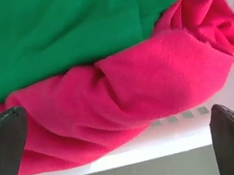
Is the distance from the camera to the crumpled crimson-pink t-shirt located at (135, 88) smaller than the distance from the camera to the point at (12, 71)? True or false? true
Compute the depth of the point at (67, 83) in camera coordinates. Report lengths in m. The depth is 0.187m.
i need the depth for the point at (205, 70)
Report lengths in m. The point at (205, 70) sits about 0.182m away.
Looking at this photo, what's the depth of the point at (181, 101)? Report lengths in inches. It's 7.1in away.
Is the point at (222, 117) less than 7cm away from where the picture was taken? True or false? false
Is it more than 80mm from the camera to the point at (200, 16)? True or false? true
